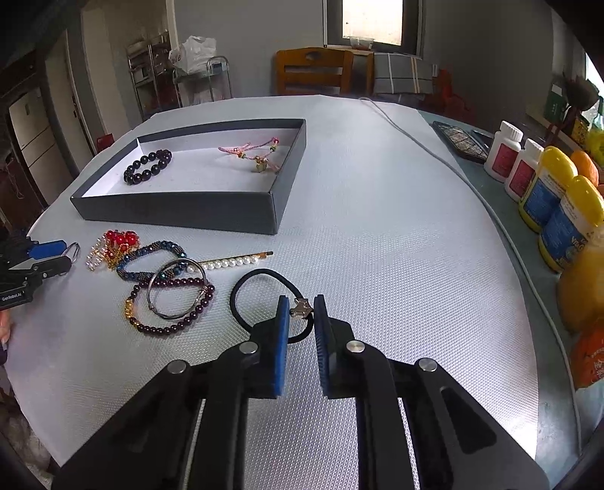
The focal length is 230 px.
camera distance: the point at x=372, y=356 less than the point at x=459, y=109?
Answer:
yes
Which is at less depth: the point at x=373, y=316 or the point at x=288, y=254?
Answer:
Between the point at x=373, y=316 and the point at x=288, y=254, the one closer to the camera is the point at x=373, y=316.
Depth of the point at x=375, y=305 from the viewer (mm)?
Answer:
The point at x=375, y=305 has a depth from the camera of 144 mm.
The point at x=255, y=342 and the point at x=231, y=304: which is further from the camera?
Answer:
Seen from the camera, of the point at x=255, y=342 and the point at x=231, y=304 the further one is the point at x=231, y=304.
